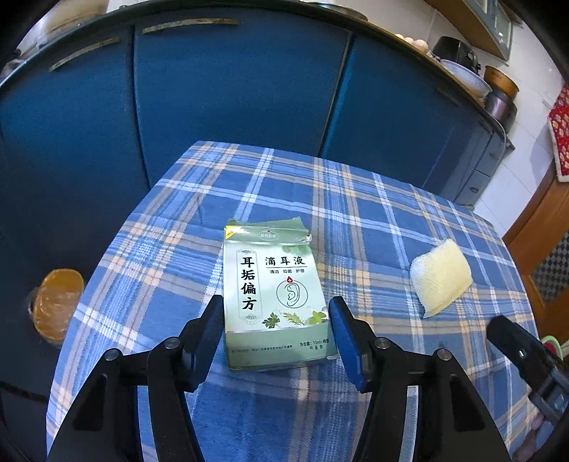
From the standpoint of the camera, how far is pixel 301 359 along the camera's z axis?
0.326 feet

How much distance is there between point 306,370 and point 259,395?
0.03 m

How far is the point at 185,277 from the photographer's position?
14.1 cm

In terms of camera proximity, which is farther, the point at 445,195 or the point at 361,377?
the point at 445,195

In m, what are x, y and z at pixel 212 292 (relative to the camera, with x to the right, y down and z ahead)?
(-0.044, 0.033, 0.138)

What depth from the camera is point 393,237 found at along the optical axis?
0.20 metres

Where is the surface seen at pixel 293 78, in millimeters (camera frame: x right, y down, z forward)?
(25, -296, 314)

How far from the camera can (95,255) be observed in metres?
0.44

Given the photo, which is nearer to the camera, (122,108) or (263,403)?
(263,403)

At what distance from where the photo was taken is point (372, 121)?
1.374 ft

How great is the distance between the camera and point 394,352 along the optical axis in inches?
2.69

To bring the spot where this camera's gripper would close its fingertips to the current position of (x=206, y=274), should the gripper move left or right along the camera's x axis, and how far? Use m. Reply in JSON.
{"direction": "left", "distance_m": 0.051}

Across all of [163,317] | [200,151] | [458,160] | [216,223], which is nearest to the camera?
[163,317]

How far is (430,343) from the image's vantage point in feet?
0.42

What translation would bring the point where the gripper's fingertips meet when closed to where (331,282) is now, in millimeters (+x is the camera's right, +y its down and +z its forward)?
(38, -6, 25)

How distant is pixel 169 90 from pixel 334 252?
0.36 m

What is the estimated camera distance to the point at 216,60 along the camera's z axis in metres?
0.25

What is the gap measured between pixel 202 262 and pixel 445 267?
20.0 cm

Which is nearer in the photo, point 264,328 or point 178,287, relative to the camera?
point 264,328

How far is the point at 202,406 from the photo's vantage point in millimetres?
90

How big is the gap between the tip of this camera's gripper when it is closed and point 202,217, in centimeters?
10.0

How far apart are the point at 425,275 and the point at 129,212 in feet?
1.74

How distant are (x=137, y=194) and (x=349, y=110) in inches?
18.98

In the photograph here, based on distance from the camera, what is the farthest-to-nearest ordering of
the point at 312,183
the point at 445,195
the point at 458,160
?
the point at 445,195 > the point at 458,160 > the point at 312,183

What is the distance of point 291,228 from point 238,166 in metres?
0.13

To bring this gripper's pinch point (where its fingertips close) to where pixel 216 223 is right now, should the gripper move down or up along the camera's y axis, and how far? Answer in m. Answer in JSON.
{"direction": "up", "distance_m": 0.051}

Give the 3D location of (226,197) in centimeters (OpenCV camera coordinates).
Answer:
(-5.0, -4.3, 20.1)
